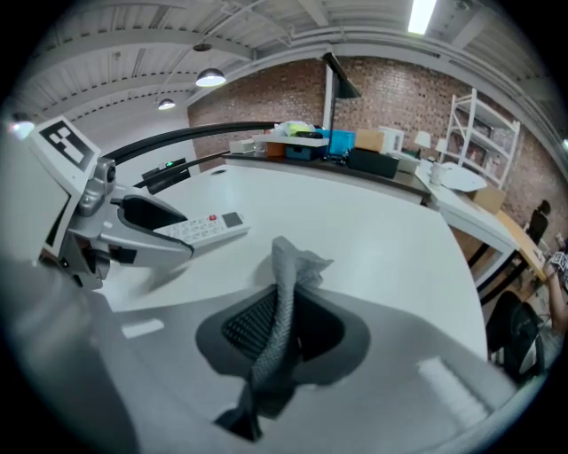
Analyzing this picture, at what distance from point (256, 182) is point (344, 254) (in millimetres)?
287

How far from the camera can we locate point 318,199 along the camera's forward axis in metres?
0.270

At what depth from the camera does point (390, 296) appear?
10.7 centimetres

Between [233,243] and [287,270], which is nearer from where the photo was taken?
[287,270]

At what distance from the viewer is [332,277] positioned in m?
0.132

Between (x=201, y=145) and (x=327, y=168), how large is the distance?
5908 millimetres

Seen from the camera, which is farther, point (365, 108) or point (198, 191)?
point (365, 108)

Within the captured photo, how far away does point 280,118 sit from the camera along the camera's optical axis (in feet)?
8.177

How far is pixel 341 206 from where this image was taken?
0.248 metres

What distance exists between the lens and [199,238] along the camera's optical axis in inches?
5.65

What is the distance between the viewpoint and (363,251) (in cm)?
15.8

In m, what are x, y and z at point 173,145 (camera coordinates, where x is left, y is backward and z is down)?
(4.337, -3.793, -2.884)

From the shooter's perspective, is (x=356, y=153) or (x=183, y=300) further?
(x=356, y=153)

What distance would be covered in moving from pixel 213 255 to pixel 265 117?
350.0cm

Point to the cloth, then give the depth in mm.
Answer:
(289, 276), 99 mm

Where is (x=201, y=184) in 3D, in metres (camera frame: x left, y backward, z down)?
(0.258, -0.355, -0.109)

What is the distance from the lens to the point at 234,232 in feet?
0.559

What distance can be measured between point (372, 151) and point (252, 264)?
59.7 cm
